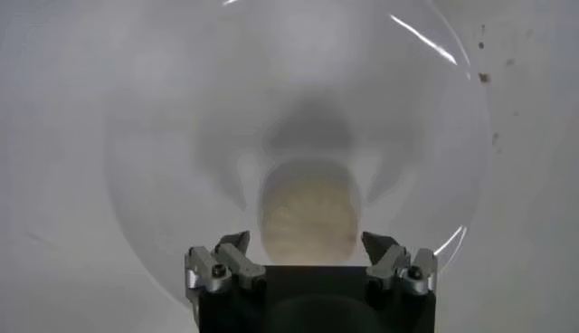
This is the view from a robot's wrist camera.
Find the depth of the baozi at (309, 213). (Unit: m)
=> Depth: 0.251 meters.
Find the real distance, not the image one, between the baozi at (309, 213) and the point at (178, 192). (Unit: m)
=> They're about 0.114 meters apart.
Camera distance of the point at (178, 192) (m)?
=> Approximately 0.255 meters.
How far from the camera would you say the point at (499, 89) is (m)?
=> About 0.273 meters.
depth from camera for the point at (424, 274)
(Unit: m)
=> About 0.145 meters.
